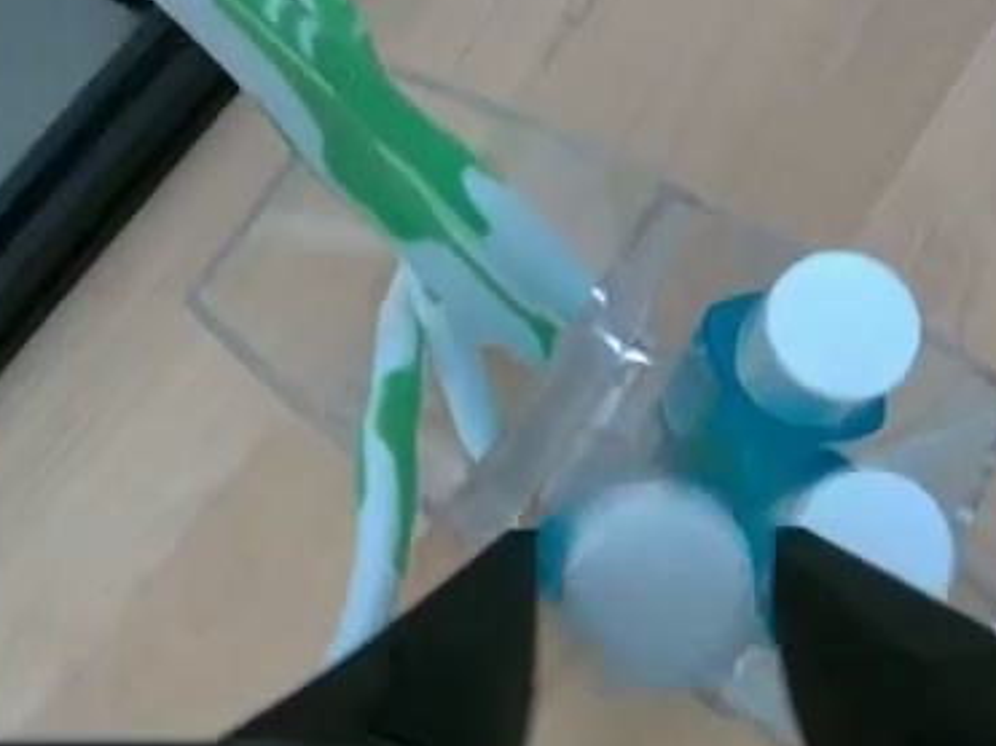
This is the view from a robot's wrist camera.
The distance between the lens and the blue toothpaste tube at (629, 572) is 10 cm.
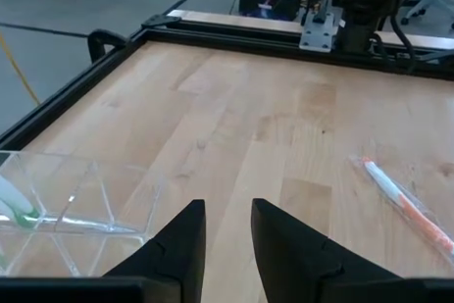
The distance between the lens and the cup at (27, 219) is 29 cm.
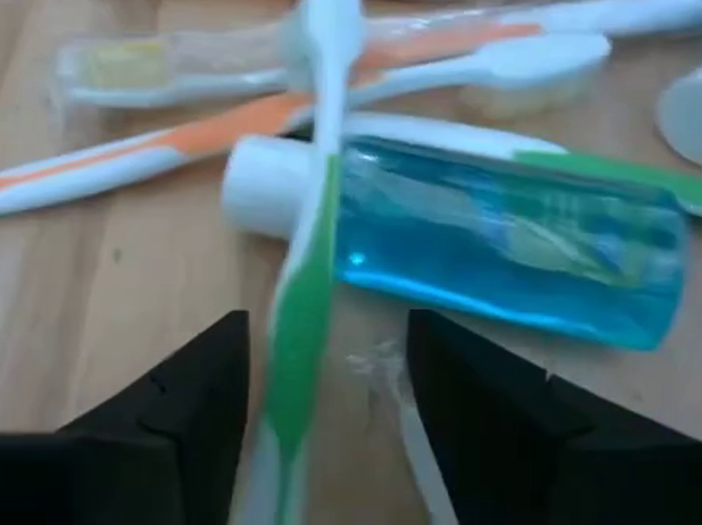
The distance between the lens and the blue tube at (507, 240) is 9 cm.
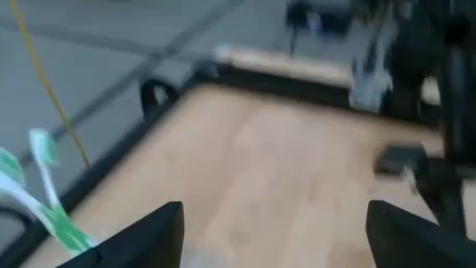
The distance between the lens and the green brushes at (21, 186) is 27 cm.
